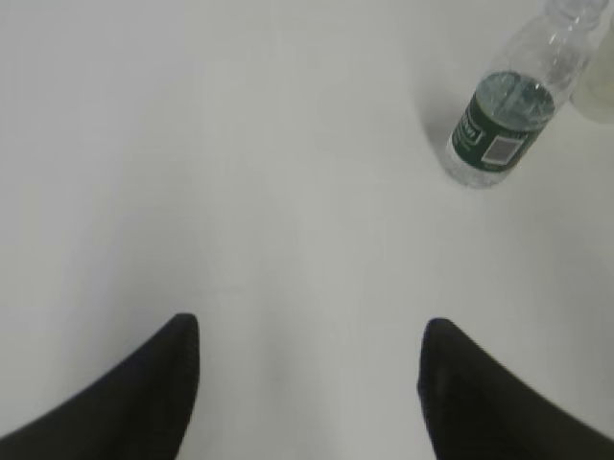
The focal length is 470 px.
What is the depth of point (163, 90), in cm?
41.8
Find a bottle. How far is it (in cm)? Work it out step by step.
Pixel: (531, 77)
Endpoints: (494, 61), (557, 109)
Apparent size = √((557 - 494)² + (109 - 61)²) = 79 px
Real size ≈ 5.1 cm
Depth = focal length × real size / apparent size = 470 × 5.1 / 79 = 30.3 cm
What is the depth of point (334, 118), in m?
0.418
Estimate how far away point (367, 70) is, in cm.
44.8
